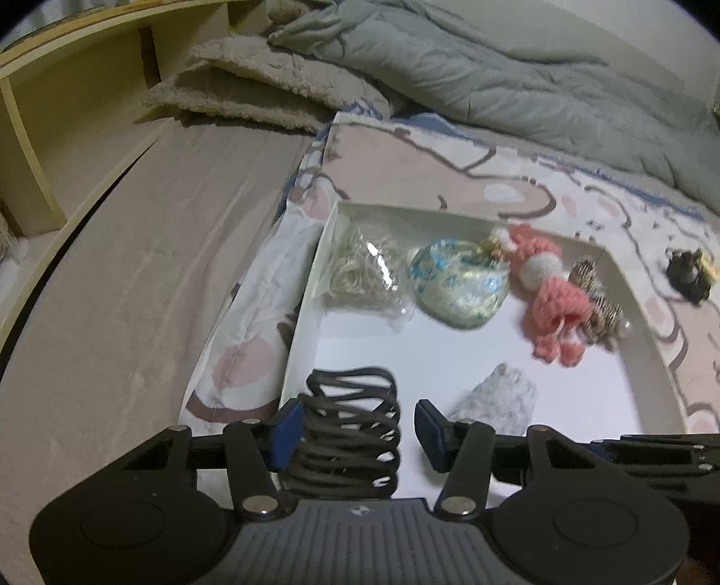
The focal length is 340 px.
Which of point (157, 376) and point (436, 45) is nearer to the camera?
point (157, 376)

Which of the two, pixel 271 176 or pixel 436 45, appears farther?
pixel 436 45

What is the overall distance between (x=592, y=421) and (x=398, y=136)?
44.8 centimetres

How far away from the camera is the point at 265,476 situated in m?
0.071

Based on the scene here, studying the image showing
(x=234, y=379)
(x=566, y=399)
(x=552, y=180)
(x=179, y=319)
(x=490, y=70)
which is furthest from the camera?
(x=490, y=70)

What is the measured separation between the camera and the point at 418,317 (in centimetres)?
28.1

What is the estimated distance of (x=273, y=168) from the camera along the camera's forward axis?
0.439m

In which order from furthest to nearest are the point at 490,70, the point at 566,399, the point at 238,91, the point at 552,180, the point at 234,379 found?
the point at 490,70, the point at 238,91, the point at 552,180, the point at 566,399, the point at 234,379

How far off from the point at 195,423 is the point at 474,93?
0.728m

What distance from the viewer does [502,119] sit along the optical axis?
0.563 metres

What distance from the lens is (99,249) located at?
0.321 m

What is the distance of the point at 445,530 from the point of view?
0.053 m

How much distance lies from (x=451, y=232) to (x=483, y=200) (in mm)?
139

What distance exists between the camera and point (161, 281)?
0.301 m

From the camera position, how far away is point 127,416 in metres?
0.219

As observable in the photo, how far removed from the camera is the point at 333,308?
0.915 feet

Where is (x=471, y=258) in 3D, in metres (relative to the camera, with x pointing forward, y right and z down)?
(0.296, 0.104, -0.065)

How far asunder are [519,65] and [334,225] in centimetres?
85.8

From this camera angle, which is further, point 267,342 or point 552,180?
point 552,180

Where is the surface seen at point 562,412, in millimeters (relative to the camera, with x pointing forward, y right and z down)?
(233, 166, 68)

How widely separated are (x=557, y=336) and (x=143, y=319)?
0.385 metres

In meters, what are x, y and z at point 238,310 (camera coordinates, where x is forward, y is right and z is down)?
(0.255, -0.096, -0.014)

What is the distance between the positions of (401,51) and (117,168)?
21.29 inches
